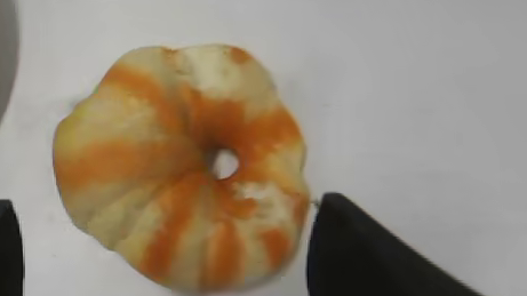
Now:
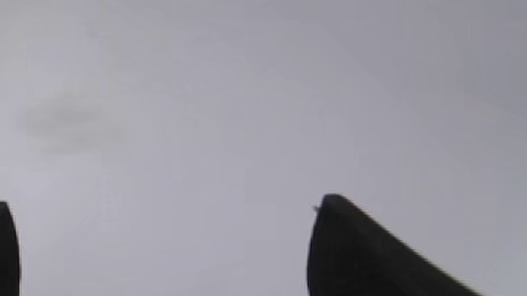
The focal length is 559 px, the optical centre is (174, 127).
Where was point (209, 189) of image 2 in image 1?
out of view
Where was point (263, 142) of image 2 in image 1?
out of view
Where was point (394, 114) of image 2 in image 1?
out of view
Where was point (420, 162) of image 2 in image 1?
out of view
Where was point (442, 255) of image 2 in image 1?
out of view
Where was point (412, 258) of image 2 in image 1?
on the gripper
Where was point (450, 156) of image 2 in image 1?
out of view
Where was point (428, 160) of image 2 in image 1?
out of view
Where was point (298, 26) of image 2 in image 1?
out of view
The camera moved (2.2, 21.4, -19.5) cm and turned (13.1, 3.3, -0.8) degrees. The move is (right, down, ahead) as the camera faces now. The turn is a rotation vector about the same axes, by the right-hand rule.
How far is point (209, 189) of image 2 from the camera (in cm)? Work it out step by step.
Same point in image 1: out of view, so can't triangulate
Depth by eye ~ 28.6 cm
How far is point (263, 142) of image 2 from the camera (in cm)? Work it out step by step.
Same point in image 1: out of view, so can't triangulate
Depth by eye ~ 29.2 cm
